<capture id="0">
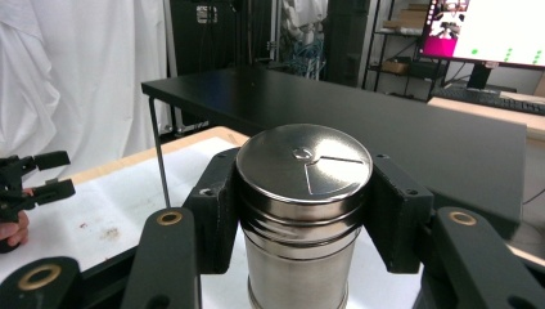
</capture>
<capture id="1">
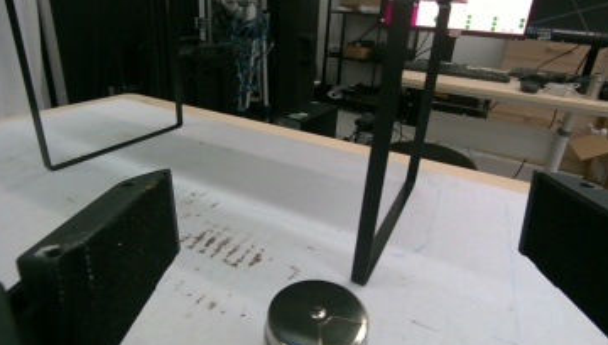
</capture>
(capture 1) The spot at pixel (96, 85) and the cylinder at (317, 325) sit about 2.17m from each other.
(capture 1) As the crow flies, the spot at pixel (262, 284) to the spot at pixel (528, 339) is 0.18m.
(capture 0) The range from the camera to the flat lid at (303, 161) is 0.08m.
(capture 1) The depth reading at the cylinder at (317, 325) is 0.14m.
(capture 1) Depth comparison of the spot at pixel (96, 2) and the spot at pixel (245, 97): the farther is the spot at pixel (245, 97).
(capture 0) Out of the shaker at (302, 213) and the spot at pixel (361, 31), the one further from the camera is the spot at pixel (361, 31).
